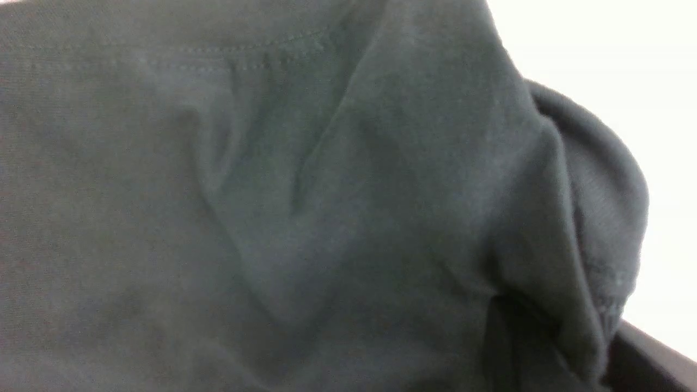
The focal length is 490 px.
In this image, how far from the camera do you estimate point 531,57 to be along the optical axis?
7.77 inches

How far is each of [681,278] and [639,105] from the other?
0.074 meters

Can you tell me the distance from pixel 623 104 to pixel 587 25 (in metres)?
0.035

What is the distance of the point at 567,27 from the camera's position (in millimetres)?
197

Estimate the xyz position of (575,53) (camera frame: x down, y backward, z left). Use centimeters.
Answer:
(-6.1, -19.8, -8.6)

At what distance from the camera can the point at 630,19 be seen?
198mm

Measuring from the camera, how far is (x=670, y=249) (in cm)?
20.5

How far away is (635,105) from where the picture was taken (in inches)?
7.90

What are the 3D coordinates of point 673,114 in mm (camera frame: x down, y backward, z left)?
(-37, -202, -128)

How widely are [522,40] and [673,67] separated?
6.3cm

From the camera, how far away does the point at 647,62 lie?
20.0 centimetres

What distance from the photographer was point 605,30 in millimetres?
198

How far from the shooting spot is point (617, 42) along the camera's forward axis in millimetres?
198

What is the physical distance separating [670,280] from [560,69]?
0.099 meters

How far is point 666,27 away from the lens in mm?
199

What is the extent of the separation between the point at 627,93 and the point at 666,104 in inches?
0.68

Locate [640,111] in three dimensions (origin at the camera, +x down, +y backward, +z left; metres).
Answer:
(-0.038, -0.201, -0.114)
